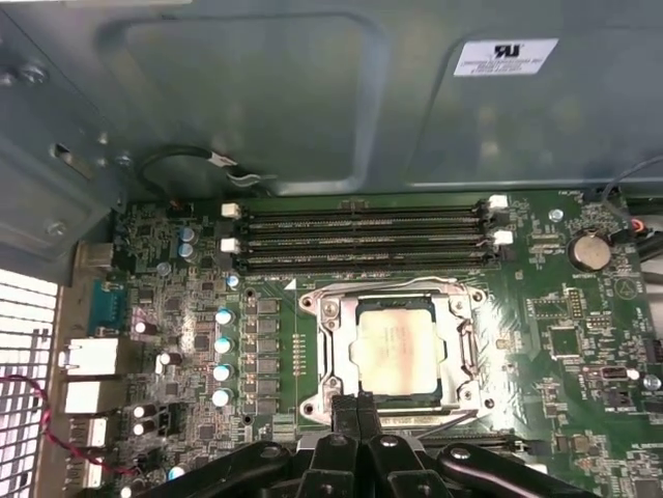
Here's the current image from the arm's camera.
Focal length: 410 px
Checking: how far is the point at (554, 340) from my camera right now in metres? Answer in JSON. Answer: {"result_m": 0.221}
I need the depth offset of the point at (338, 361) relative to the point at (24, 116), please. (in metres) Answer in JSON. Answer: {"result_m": 0.079}
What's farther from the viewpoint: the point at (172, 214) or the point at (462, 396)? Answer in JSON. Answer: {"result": "point at (172, 214)"}
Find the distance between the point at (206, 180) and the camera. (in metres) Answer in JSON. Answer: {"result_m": 0.221}
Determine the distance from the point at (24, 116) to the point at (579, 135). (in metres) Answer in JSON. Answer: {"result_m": 0.223}
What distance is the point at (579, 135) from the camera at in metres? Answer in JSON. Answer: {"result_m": 0.188}
